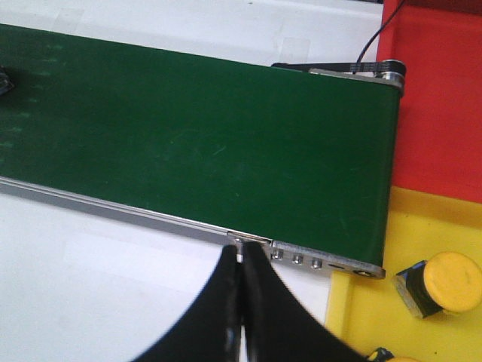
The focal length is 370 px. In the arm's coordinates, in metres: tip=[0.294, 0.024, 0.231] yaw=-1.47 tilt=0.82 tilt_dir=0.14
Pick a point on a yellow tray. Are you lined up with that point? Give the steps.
Yellow tray: at (361, 317)
Spot straight below the gripper: (258, 317)
Error right in the image ≈ 0.084 m
Error up in the image ≈ 0.004 m
Image right, in the arm's axes = (cos(yaw), sin(yaw)) = (cos(-1.47), sin(-1.47)) = (0.101, -0.995)
Image up, in the arm's axes = (-sin(yaw), cos(yaw)) = (0.995, 0.101)
Move = error right · image right + error up · image up = 0.084 · (0.101, -0.995) + 0.004 · (0.995, 0.101) = (0.012, -0.083) m
New position = tip + move = (0.294, 0.024) + (0.012, -0.083) = (0.306, -0.059) m
Length of the move = √(0.012² + (-0.083)²) = 0.084 m
Lined up (within 0.02 m)? 0.084 ≥ 0.02, so no
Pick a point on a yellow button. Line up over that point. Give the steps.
Yellow button: at (444, 283)
Spot straight below the gripper: (258, 317)
Error right in the image ≈ 0.121 m
Error up in the image ≈ 0.017 m
Image right, in the arm's axes = (cos(yaw), sin(yaw)) = (cos(-1.47), sin(-1.47)) = (0.101, -0.995)
Image up, in the arm's axes = (-sin(yaw), cos(yaw)) = (0.995, 0.101)
Move = error right · image right + error up · image up = 0.121 · (0.101, -0.995) + 0.017 · (0.995, 0.101) = (0.029, -0.119) m
New position = tip + move = (0.294, 0.024) + (0.029, -0.119) = (0.323, -0.095) m
Length of the move = √(0.029² + (-0.119)²) = 0.122 m
Lined up to begin with (within 0.02 m)? 0.122 ≥ 0.02, so no
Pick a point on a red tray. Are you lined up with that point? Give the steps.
Red tray: at (444, 99)
Spot straight below the gripper: (258, 317)
Error right in the image ≈ 0.196 m
Error up in the image ≈ 0.206 m
Image right, in the arm's axes = (cos(yaw), sin(yaw)) = (cos(-1.47), sin(-1.47)) = (0.101, -0.995)
Image up, in the arm's axes = (-sin(yaw), cos(yaw)) = (0.995, 0.101)
Move = error right · image right + error up · image up = 0.196 · (0.101, -0.995) + 0.206 · (0.995, 0.101) = (0.225, -0.174) m
New position = tip + move = (0.294, 0.024) + (0.225, -0.174) = (0.519, -0.150) m
Length of the move = √(0.225² + (-0.174)²) = 0.284 m
Lined up (within 0.02 m)? 0.284 ≥ 0.02, so no
